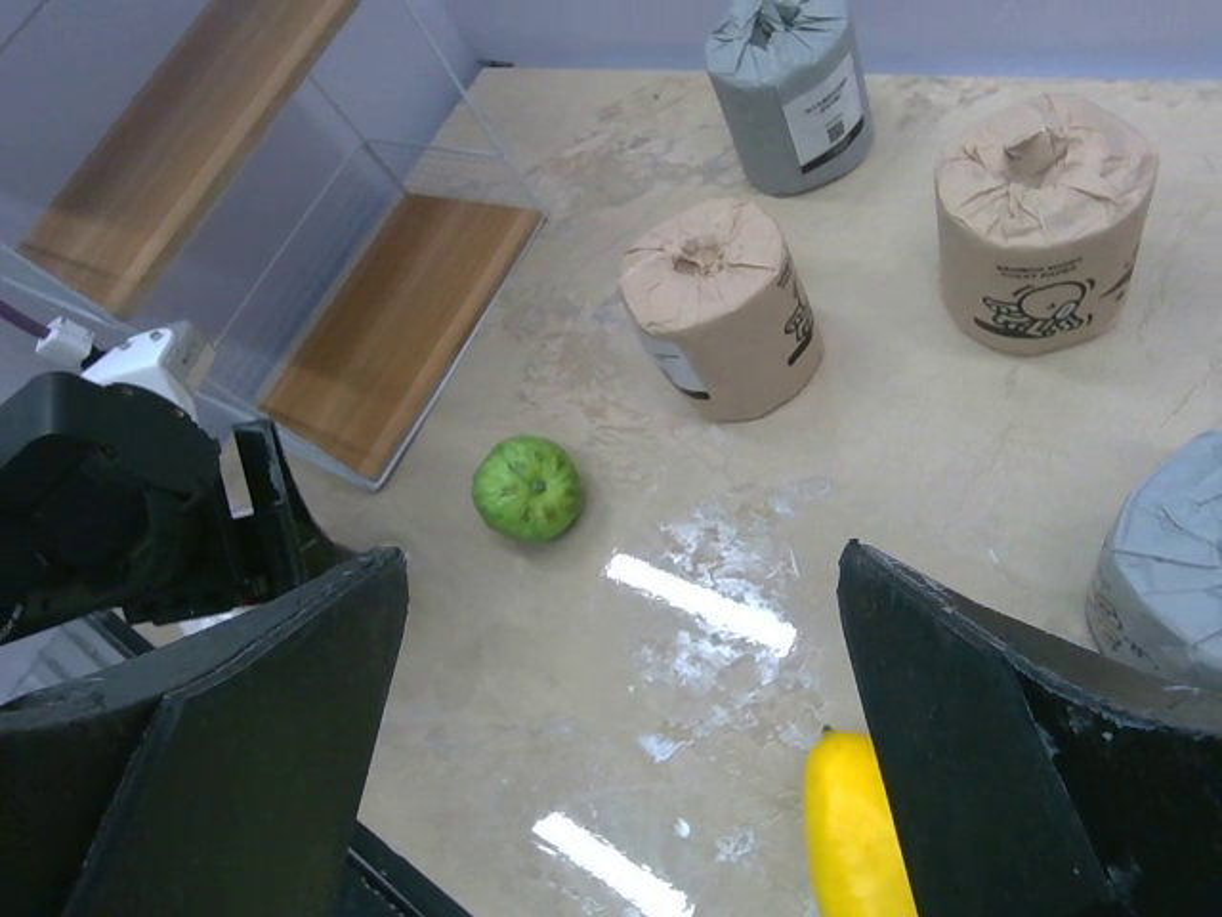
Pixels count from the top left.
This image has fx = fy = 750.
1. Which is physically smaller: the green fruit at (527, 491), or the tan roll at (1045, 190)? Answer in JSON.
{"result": "green fruit"}
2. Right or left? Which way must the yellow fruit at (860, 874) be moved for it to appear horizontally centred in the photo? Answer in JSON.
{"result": "left"}
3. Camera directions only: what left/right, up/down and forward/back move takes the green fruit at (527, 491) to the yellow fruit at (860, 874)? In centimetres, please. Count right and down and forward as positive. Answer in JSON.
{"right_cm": 17.2, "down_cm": 17.0, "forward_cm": -15.9}
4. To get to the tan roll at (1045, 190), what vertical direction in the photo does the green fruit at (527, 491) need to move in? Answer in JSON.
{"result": "up"}
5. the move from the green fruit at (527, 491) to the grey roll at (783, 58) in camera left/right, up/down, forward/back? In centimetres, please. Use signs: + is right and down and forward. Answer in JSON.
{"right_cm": 17.2, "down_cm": -29.5, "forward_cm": 0.9}
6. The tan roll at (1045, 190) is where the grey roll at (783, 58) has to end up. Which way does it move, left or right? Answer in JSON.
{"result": "right"}
